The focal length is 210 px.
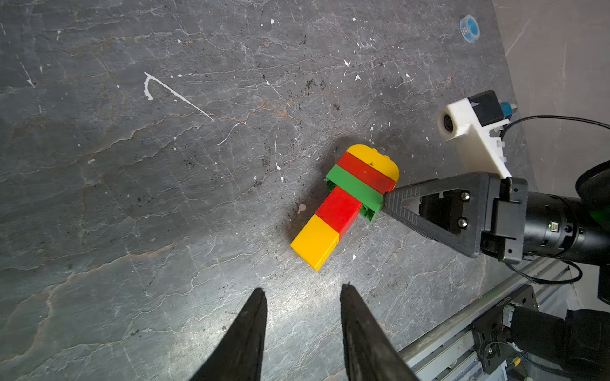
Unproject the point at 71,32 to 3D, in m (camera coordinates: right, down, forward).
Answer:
(-0.195, -0.117, 0.178)

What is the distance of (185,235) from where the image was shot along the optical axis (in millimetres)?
193

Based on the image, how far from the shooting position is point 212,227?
20.3 cm

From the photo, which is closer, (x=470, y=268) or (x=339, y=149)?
(x=339, y=149)

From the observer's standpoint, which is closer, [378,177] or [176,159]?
[176,159]

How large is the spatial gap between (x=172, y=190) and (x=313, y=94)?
191mm

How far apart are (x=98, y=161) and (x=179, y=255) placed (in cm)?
9.7

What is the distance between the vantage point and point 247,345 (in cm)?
6.8

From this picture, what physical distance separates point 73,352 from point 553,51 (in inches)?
36.37

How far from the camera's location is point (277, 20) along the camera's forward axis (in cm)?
26.6

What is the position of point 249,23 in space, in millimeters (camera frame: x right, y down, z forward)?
(-64, -173, 248)

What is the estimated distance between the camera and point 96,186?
0.17 metres

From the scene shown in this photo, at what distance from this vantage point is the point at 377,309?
26.9 centimetres

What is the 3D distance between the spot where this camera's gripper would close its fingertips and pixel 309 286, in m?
0.15

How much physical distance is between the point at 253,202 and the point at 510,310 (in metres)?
0.46

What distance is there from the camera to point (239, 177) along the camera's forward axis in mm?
220

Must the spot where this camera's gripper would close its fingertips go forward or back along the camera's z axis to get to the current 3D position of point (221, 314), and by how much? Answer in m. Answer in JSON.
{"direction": "forward", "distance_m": 0.101}

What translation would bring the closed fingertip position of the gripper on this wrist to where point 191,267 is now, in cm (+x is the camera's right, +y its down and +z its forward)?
(-10.2, 2.1, 9.6)

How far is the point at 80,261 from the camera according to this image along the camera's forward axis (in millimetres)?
162

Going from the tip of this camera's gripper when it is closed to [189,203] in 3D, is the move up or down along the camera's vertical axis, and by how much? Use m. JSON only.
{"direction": "up", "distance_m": 0.032}

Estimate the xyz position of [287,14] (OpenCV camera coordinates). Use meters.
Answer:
(-0.021, -0.201, 0.273)

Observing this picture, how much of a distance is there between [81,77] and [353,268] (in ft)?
1.04

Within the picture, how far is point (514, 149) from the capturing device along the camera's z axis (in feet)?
1.59

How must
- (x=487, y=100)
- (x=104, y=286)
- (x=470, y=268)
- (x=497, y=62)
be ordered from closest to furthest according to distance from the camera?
(x=104, y=286) → (x=487, y=100) → (x=470, y=268) → (x=497, y=62)

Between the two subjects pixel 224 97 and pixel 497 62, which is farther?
pixel 497 62

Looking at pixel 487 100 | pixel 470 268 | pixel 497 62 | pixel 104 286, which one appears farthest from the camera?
pixel 497 62

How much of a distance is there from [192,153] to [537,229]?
0.31 meters
